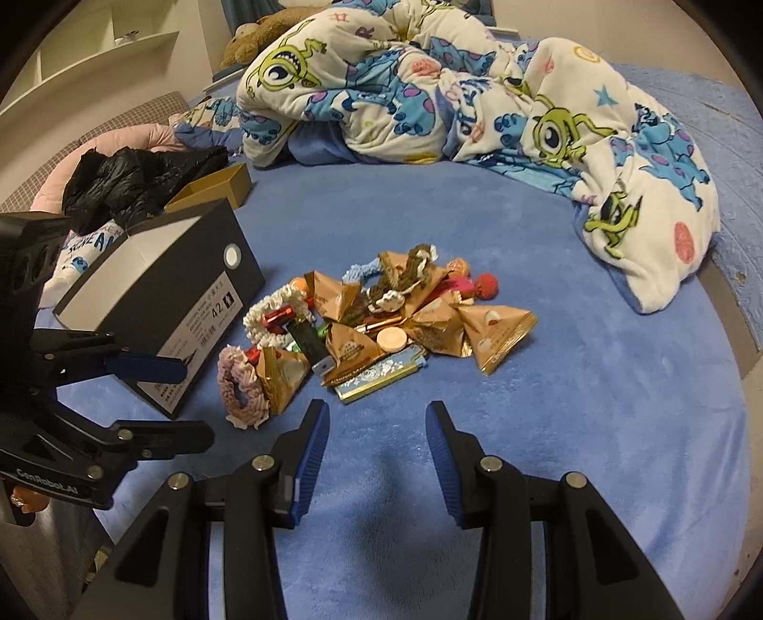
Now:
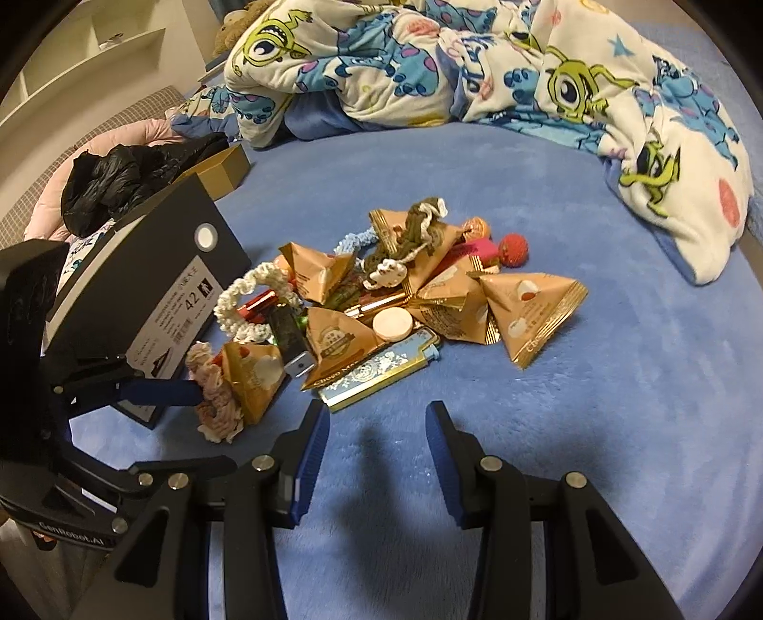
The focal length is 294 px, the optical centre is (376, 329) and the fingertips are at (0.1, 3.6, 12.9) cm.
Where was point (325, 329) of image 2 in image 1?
[344, 340]
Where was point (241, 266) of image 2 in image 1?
[258, 283]
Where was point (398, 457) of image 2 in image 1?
[396, 436]
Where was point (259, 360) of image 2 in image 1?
[287, 362]
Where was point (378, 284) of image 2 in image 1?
[381, 309]
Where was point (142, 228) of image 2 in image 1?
[180, 244]
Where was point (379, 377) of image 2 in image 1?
[381, 378]
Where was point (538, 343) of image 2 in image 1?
[499, 356]
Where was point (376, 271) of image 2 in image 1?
[382, 299]
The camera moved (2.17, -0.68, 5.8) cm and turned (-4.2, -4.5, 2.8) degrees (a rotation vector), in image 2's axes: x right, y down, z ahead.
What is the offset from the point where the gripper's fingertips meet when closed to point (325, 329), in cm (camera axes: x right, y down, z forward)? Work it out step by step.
Same point in image 1: (344, 340)
Lens distortion: small
Without the rotation = (344, 340) rotated by (4.2, 4.5, -2.8) degrees = (367, 319)
Shift in x = 367 - 325 = 42 px
Pixels from centre = 367 - 376 = -9 px
Depth = (focal length × move right - pixels from centre × move ahead) / shift = (294 × 2.17 - (-9) × 5.8) / 42 = (637.98 - (-52.2)) / 42 = 690.18 / 42 = 16.4 cm
Right of the camera = (x - centre x) × depth / focal length = (325 - 376) × 16.4 / 294 = -2.8 cm
Down from the camera = (y - centre y) × depth / focal length = (329 - 329) × 16.4 / 294 = 0.0 cm
Offset = (right, down, depth) - fingertips = (-2.8, 0.0, 16.4) - (0.1, 3.6, 12.9) = (-2.9, -3.6, 3.5) cm
If I closed now, would that point be between the fingertips? no
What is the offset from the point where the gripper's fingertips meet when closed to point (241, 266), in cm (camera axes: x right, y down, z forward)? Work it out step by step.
Same point in image 1: (258, 283)
Lens distortion: too large to triangulate
Depth ≈ 28.1 cm
Right of the camera ≈ -14.2 cm
Down from the camera ≈ -6.6 cm
Offset = (right, down, depth) - fingertips = (-14.2, -6.6, 28.1) - (0.1, 3.6, 12.9) = (-14.3, -10.2, 15.2) cm
If I closed now, would that point be between the fingertips? no
